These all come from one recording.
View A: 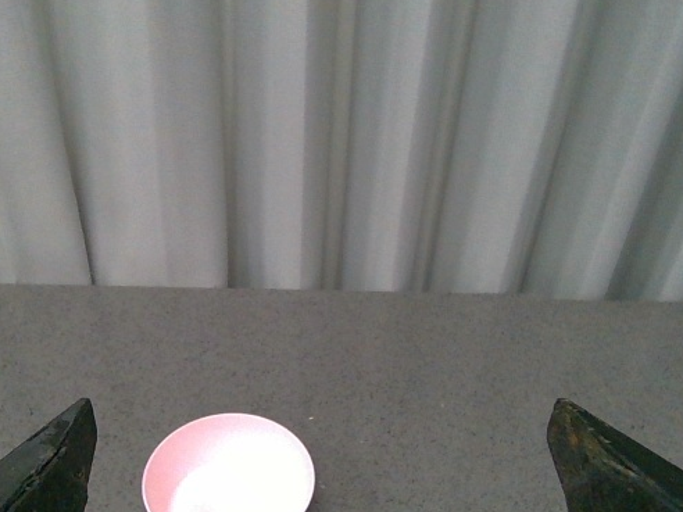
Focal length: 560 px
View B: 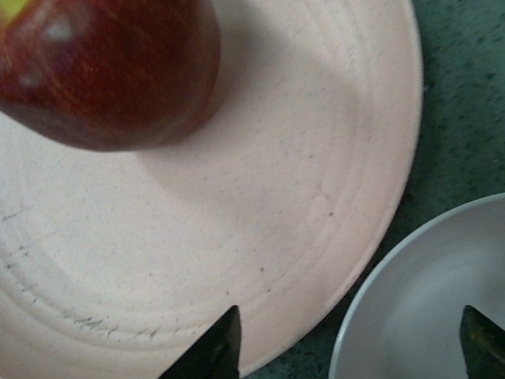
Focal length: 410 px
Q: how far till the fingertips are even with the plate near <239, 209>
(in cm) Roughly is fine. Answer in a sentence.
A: Along the tool axis, the plate near <239, 209> sits beyond the tool tip by 7 cm.
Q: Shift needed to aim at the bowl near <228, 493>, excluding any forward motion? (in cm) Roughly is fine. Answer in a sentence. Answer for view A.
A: The sideways and vertical offset from the gripper's axis to the bowl near <228, 493> is 4 cm to the left and 28 cm down.
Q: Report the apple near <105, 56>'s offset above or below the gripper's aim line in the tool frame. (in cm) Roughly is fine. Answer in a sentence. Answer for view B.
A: In gripper coordinates, the vertical delta from the gripper's pointing axis to the apple near <105, 56> is 5 cm up.
